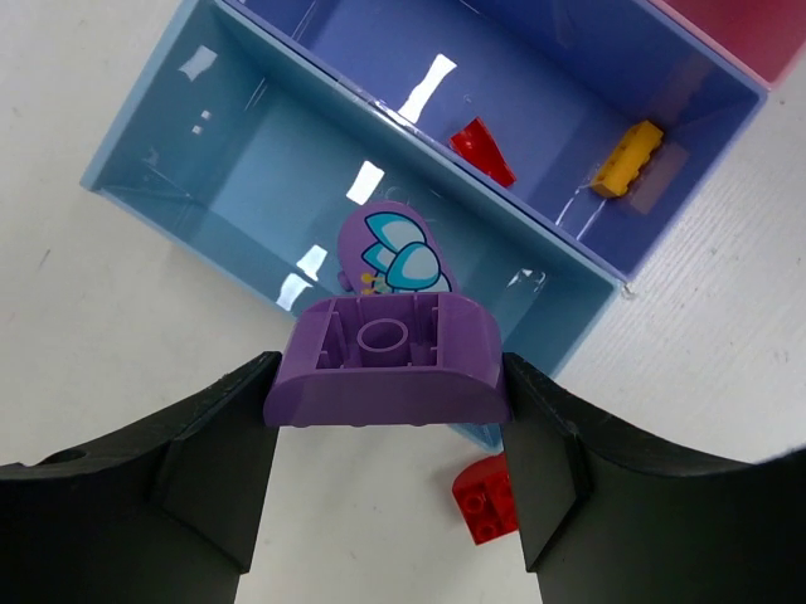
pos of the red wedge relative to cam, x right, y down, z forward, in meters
(0.032, -0.068, 0.210)

